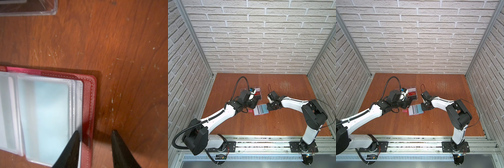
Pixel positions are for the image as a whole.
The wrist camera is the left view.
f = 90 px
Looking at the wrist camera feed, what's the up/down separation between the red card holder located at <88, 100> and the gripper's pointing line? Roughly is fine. In the tool frame, the red card holder located at <88, 100>'s up/down displacement from the approach line is 32 millimeters up.
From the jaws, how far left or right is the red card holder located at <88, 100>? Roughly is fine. The off-center distance of the red card holder located at <88, 100> from the gripper centerline is 5 millimeters to the left.
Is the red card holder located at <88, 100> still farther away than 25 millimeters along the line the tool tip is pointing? no
